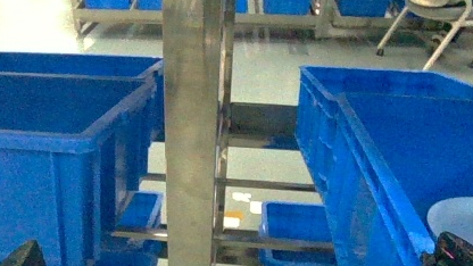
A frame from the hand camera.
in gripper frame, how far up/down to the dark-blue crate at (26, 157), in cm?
down by 16.7
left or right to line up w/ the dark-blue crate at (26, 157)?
left
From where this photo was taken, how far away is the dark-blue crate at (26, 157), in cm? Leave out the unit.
46.1
